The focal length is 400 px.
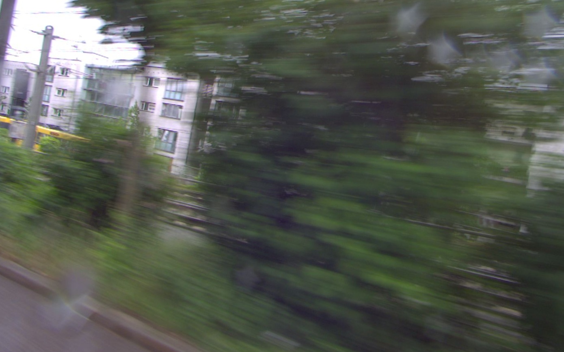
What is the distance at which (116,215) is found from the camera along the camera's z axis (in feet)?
18.3

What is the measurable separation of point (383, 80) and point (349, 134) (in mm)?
421

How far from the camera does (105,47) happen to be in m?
5.60

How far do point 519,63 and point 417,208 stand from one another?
1028mm

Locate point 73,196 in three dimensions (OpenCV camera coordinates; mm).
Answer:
(-2636, 252, 5270)

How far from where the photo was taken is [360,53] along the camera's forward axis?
86.7 inches

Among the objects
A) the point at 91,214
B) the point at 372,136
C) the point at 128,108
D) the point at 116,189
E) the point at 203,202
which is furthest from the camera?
the point at 128,108

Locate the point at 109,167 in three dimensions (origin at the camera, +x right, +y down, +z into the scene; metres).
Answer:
(-2.40, -0.12, 5.77)

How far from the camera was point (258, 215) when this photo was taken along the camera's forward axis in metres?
3.30

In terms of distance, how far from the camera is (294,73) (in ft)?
8.75

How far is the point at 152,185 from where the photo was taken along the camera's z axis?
17.8 ft

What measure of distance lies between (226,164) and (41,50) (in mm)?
19854

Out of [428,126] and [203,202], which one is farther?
[203,202]

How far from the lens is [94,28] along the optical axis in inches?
213

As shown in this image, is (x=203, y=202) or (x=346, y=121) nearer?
(x=346, y=121)

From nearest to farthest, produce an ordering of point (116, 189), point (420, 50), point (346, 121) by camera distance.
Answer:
point (420, 50), point (346, 121), point (116, 189)

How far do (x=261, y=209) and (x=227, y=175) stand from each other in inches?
29.4

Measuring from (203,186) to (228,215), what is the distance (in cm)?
44

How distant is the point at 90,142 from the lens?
5529mm

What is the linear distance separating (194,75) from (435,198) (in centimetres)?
229

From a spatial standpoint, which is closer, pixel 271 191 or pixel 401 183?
pixel 401 183

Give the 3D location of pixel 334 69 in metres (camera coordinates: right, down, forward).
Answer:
(0.34, -0.66, 2.53)

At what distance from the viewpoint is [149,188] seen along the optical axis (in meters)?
5.48
